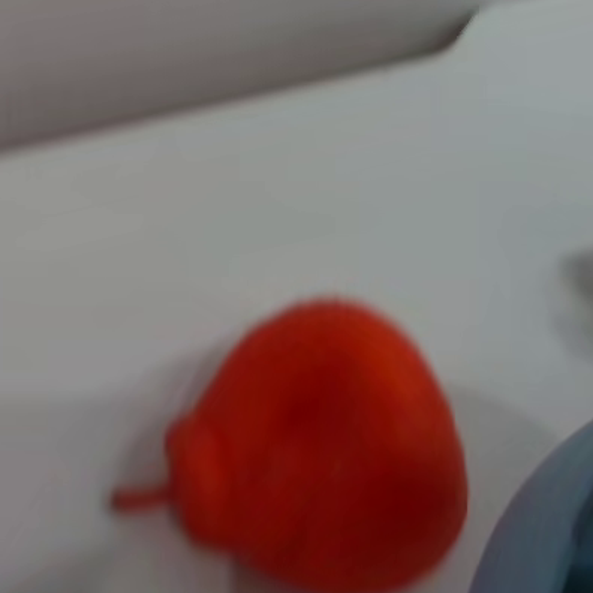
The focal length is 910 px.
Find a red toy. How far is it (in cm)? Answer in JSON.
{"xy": [318, 466], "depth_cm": 24.3}
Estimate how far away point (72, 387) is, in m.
0.300
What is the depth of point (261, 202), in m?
0.364
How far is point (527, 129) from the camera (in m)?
0.426
